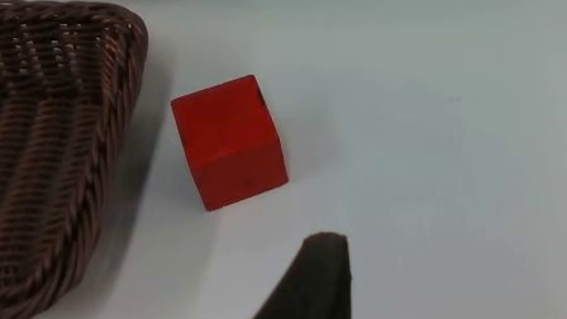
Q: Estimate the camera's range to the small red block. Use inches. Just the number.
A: 16.4
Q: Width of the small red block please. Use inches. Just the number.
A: 1.9
